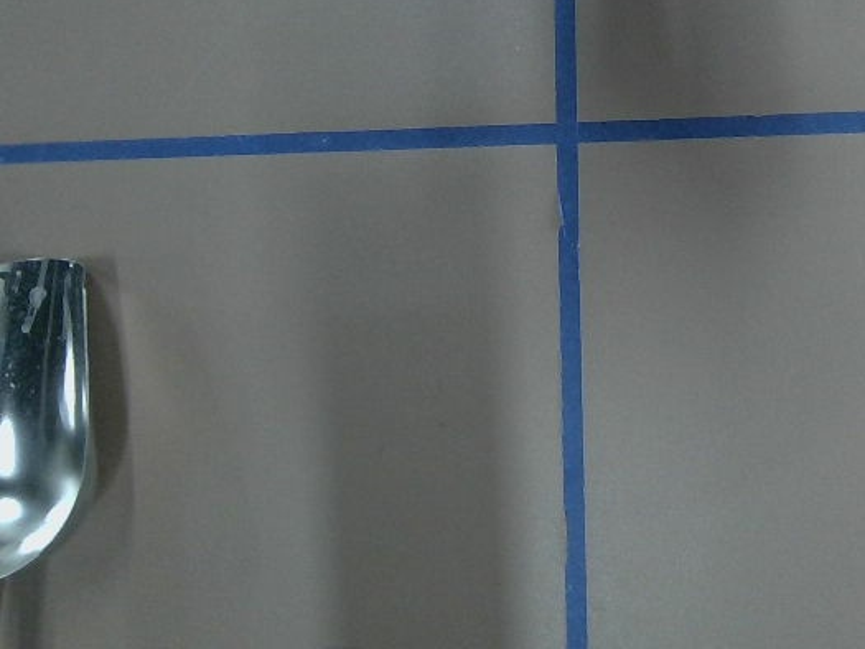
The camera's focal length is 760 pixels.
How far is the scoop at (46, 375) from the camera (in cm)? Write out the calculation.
True span ≈ 13.7 cm
Endpoints: (46, 259), (46, 549)
Apparent span = 549 − 259 = 290 px
Distance = focal length × true span ÷ apparent span = 760 × 13.7 ÷ 290 = 35.9 cm
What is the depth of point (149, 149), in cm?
37.9
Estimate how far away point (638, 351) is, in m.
0.359
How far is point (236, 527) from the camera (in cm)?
37.4
